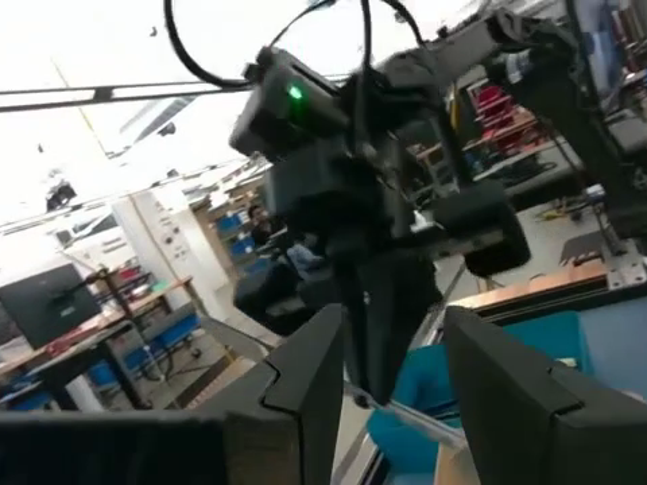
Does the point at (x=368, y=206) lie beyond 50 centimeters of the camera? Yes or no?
No

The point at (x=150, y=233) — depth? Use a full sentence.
The point at (x=150, y=233) is at a depth of 485.8 centimeters.

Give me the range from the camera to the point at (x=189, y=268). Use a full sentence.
The z-distance from the camera to the point at (x=189, y=268) is 498.0 centimeters.

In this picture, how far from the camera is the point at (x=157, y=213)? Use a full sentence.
From the viewpoint of this photo, the point at (x=157, y=213) is 491.3 centimeters away.

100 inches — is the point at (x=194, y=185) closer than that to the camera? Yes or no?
No

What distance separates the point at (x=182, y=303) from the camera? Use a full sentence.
The z-distance from the camera to the point at (x=182, y=303) is 466.0 centimeters.

